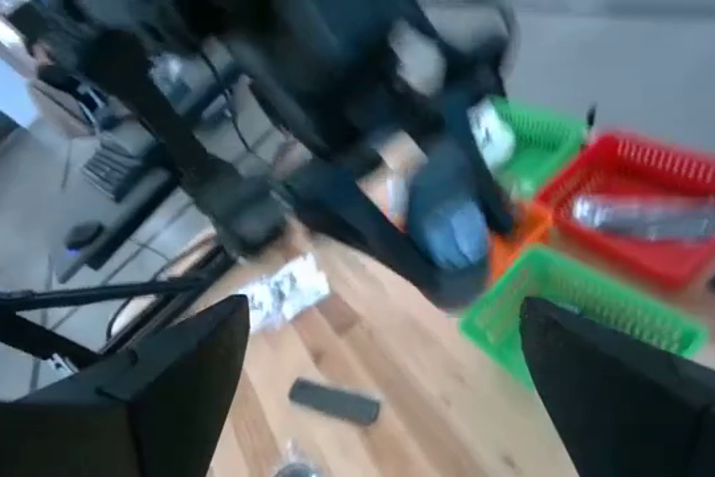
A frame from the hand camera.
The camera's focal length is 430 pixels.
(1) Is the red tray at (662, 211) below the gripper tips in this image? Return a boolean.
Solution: False
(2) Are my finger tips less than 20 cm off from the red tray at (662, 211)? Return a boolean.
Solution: False
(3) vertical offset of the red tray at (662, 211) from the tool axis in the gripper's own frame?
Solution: Down by 6.3 cm
